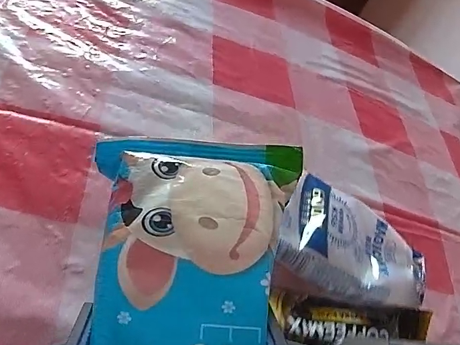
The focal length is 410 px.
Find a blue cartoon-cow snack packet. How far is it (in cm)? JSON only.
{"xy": [191, 234], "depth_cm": 11.3}
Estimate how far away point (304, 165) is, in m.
0.223
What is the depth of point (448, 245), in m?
0.235
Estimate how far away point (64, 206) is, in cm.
16.4
